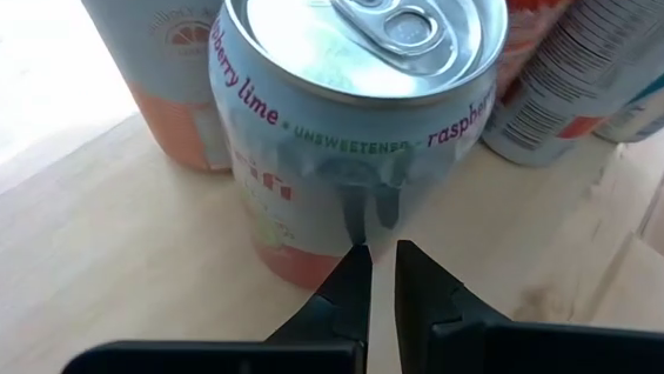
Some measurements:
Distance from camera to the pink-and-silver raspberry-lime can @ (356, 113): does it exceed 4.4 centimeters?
yes
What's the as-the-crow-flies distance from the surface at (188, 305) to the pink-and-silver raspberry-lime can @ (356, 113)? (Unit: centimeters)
12.5
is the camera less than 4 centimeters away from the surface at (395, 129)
no
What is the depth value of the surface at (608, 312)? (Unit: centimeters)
22.3
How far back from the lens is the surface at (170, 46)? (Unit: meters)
0.114
